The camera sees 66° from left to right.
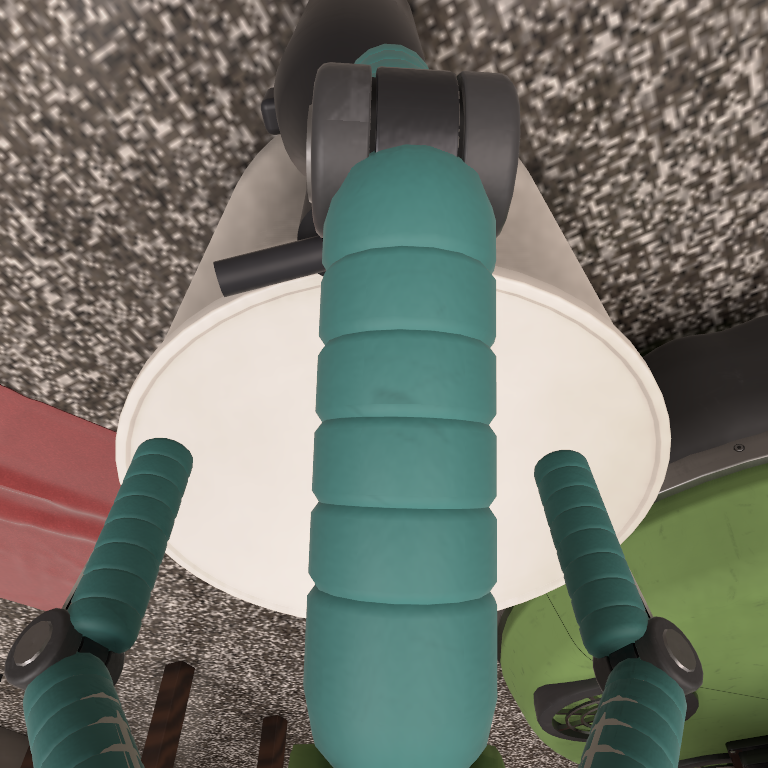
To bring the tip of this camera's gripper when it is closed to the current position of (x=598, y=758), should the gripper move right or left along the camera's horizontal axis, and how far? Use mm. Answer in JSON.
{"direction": "right", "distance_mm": 36}

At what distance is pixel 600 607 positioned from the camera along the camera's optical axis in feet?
0.385

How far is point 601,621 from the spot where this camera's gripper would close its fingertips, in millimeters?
69

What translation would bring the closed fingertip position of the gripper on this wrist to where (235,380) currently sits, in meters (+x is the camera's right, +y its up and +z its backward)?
(-0.063, -0.002, -0.127)

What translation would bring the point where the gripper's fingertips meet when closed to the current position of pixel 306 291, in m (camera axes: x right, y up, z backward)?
(-0.027, 0.033, -0.097)

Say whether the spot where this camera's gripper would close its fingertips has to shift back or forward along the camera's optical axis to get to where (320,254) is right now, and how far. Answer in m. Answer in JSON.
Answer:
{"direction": "forward", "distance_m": 0.030}

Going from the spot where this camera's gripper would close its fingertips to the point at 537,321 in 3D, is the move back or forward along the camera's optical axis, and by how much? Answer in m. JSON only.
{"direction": "forward", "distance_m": 0.108}

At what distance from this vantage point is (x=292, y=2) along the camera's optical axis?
36.7 centimetres

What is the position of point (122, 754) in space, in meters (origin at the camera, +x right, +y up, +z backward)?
(-0.039, -0.056, -0.088)

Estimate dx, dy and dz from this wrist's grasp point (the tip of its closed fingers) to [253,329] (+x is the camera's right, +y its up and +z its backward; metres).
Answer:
(-0.051, 0.019, -0.108)

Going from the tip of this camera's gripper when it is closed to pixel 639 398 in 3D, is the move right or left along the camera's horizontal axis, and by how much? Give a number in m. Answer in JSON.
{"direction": "right", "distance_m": 0.120}

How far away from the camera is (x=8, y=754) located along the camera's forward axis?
115.7 centimetres

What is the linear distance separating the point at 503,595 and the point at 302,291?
10.21 inches

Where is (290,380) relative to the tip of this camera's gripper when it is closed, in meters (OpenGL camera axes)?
(-0.039, -0.002, -0.127)

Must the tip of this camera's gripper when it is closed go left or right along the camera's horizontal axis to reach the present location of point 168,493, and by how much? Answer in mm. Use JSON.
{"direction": "left", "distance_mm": 46}

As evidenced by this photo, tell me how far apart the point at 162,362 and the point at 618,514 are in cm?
25.2

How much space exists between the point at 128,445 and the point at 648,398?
0.806 ft

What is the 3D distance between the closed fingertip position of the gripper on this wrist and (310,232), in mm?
57

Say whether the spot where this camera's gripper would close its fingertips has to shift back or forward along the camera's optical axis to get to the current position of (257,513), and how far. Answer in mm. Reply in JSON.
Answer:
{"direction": "forward", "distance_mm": 191}

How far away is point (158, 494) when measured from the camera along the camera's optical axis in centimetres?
13.0
